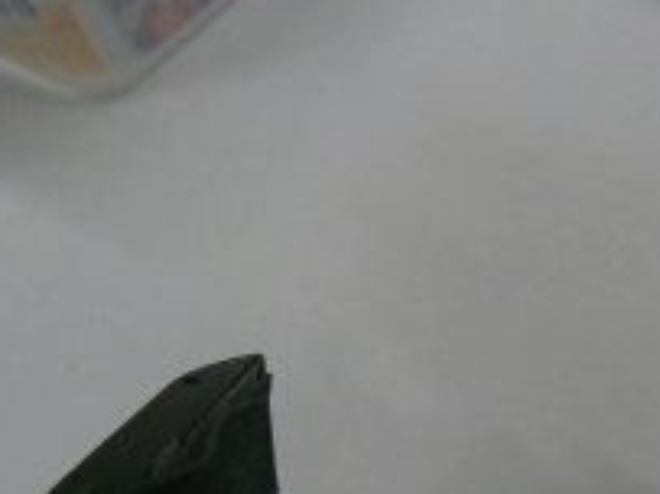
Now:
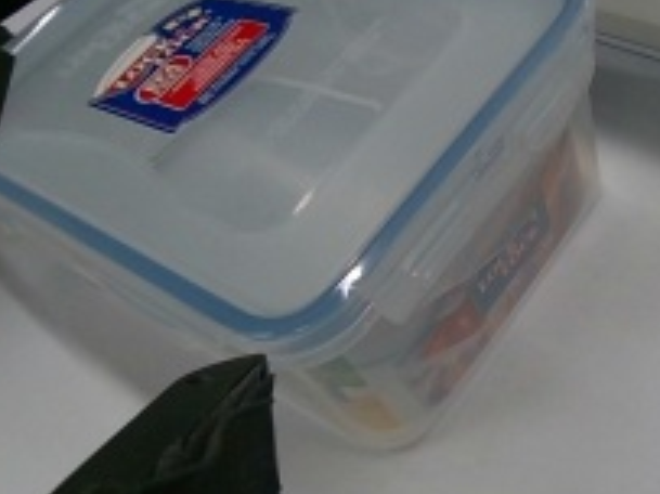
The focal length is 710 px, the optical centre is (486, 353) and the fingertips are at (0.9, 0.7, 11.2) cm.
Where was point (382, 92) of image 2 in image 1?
out of view
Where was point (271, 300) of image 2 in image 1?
out of view
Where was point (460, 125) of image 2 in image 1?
out of view
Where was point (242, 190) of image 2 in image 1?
out of view
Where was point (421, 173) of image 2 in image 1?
out of view
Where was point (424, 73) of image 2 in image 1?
out of view
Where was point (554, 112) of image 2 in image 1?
out of view
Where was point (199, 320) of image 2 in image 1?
out of view
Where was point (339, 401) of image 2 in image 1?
[26, 13]
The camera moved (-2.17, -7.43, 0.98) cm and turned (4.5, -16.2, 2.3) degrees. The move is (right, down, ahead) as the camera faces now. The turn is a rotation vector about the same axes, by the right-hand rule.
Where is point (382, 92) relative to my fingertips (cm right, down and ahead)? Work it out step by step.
In image 1: out of view, so can't triangulate
Depth by eye ≈ 16.8 cm
Right of the camera = (x - centre x) * depth / focal length = (382 - 486) * 16.8 / 710 = -2.5 cm
Down from the camera = (y - centre y) * depth / focal length = (92 - 353) * 16.8 / 710 = -6.2 cm
From the fingertips = (right, down, depth) - fingertips = (-2.5, -6.2, 16.8) - (0.9, 0.7, 11.2) = (-3.4, -6.9, 5.6) cm
Would the fingertips close on that exact spot? no
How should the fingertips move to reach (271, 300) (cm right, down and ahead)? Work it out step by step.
In image 1: out of view, so can't triangulate
Depth by eye ≈ 14.5 cm
Right of the camera = (x - centre x) * depth / focal length = (271 - 486) * 14.5 / 710 = -4.4 cm
Down from the camera = (y - centre y) * depth / focal length = (300 - 353) * 14.5 / 710 = -1.1 cm
From the fingertips = (right, down, depth) - fingertips = (-4.4, -1.1, 14.5) - (0.9, 0.7, 11.2) = (-5.3, -1.8, 3.3) cm
Would the fingertips close on that exact spot? no
